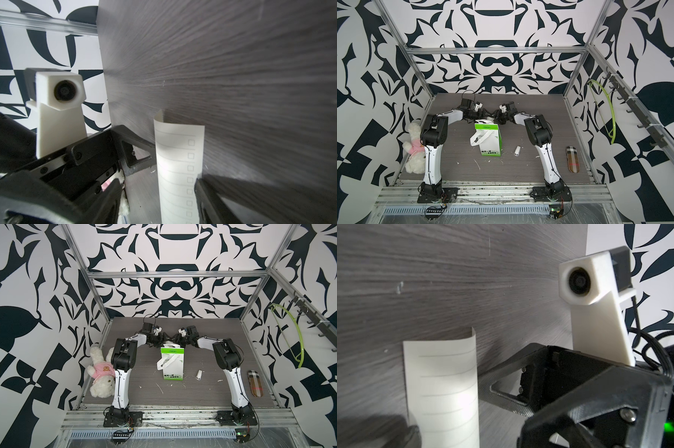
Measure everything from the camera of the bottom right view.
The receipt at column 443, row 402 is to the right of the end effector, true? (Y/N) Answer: N
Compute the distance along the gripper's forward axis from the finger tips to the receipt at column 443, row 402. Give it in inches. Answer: 0.5 in
